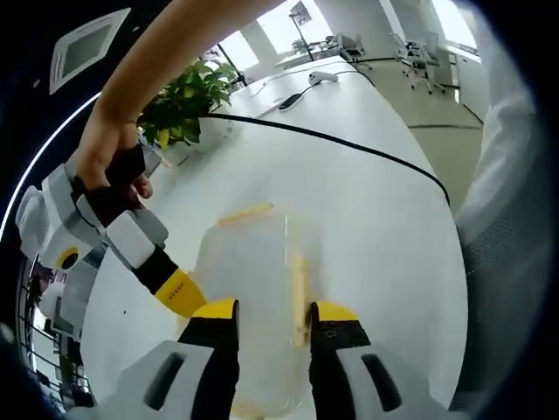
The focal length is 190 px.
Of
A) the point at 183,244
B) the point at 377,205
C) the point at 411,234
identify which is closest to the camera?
the point at 411,234

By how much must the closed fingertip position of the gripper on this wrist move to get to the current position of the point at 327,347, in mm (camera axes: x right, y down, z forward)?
(24, 6, -62)

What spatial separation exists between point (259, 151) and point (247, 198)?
0.149m

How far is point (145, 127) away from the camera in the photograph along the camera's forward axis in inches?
16.04

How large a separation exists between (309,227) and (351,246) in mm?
60

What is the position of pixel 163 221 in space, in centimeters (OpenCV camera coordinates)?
(-31.0, 1.6, 43.7)

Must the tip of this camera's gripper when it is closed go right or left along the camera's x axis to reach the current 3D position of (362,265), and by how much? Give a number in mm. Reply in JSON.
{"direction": "right", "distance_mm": 89}

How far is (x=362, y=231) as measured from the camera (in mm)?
191

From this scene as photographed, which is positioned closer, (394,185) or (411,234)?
(411,234)

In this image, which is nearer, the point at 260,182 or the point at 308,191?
the point at 308,191

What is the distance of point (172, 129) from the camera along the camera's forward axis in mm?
430

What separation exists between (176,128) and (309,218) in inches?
18.12

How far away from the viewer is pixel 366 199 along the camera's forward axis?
0.697 ft

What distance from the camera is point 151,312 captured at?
25.6cm

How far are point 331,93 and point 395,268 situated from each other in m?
0.551

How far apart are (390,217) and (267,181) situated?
213 mm

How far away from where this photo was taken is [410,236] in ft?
0.521

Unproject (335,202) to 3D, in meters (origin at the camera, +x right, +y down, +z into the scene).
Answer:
(0.076, -0.017, 0.231)

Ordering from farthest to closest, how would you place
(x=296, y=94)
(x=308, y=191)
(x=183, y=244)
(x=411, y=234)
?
1. (x=296, y=94)
2. (x=183, y=244)
3. (x=308, y=191)
4. (x=411, y=234)

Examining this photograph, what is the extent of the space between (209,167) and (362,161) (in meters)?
0.412

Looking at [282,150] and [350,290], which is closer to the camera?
[350,290]

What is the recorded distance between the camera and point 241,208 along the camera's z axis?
30.9 cm

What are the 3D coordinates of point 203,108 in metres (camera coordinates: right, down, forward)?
(-0.217, -0.316, 0.443)

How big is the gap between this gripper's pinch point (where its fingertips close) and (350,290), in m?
0.085

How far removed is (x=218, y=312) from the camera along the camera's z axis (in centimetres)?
8.8

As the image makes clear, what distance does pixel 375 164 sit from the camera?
237mm

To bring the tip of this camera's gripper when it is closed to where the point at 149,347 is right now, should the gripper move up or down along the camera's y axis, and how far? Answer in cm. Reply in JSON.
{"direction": "down", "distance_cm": 18.6}
